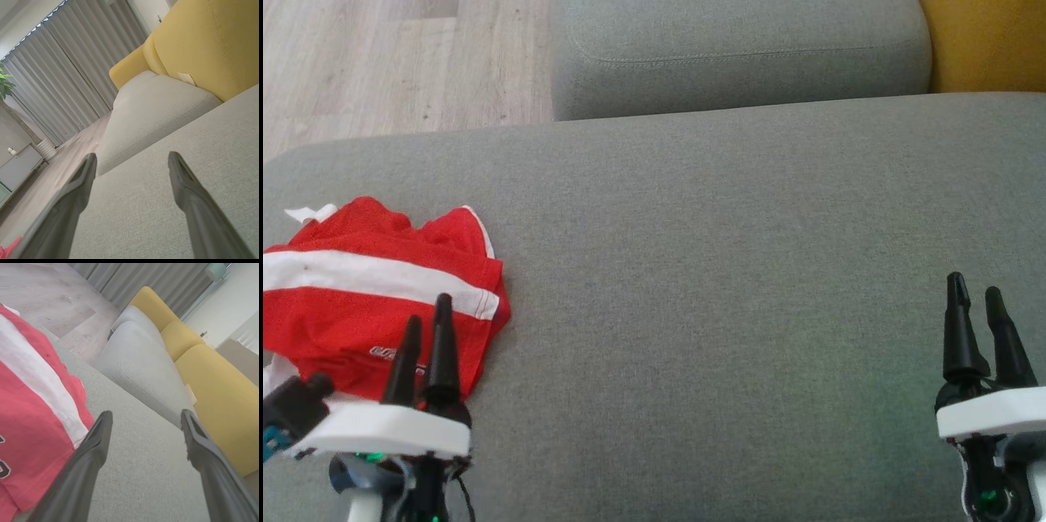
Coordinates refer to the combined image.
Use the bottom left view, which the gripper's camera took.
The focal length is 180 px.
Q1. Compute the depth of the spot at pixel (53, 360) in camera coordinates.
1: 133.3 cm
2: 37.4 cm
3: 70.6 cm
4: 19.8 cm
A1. 4

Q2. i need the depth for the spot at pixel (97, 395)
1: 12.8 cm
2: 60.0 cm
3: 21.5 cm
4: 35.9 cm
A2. 4

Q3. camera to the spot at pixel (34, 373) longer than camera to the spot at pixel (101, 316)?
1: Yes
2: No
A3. 2

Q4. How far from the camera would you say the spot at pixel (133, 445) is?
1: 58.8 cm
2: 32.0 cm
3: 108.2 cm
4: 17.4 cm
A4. 2

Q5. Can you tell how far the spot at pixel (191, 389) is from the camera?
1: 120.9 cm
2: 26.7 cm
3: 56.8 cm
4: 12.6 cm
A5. 1

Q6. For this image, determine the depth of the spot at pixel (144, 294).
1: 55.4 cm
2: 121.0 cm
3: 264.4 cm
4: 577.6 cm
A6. 3

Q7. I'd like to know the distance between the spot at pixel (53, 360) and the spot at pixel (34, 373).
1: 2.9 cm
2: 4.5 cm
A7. 1

